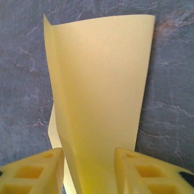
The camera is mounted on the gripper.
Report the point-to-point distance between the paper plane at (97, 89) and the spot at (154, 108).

1.7 in.

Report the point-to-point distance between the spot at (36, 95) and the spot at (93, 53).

3.9 in.

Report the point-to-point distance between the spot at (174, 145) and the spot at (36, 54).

6.8 in.

